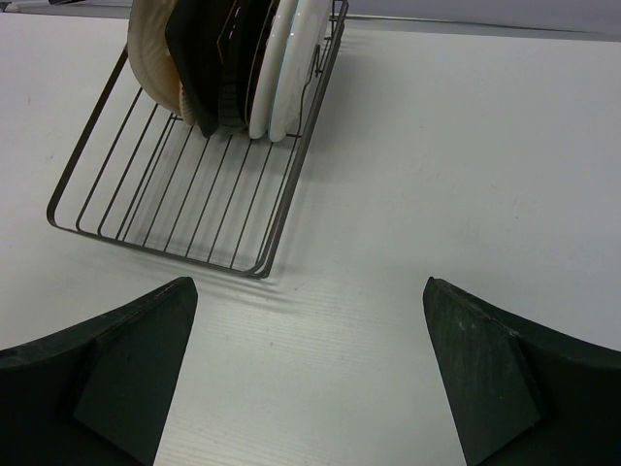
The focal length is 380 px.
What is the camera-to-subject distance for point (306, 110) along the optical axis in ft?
1.73

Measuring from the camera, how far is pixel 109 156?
55.6cm

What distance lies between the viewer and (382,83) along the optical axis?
53.4cm

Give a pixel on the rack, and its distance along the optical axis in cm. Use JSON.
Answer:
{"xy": [176, 204], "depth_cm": 51.0}

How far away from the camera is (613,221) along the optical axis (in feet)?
1.37

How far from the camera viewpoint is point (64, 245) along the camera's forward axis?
20.35 inches

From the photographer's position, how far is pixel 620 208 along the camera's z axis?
42.3cm

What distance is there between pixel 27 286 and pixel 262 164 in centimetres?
35.2

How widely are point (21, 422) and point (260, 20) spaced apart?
396 mm

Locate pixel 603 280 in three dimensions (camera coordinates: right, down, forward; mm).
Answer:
(312, 51, 399)

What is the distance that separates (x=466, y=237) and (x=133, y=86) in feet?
1.77

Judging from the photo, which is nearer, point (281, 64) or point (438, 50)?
point (281, 64)

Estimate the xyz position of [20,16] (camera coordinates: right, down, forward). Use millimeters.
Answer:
(-539, -405, 713)

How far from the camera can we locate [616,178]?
1.429 feet

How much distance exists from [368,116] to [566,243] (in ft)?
0.93

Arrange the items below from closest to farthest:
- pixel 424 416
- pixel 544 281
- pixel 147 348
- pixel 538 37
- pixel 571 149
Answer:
pixel 147 348 → pixel 424 416 → pixel 544 281 → pixel 571 149 → pixel 538 37

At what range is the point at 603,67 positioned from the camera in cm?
49.2

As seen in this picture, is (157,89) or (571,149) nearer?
(157,89)
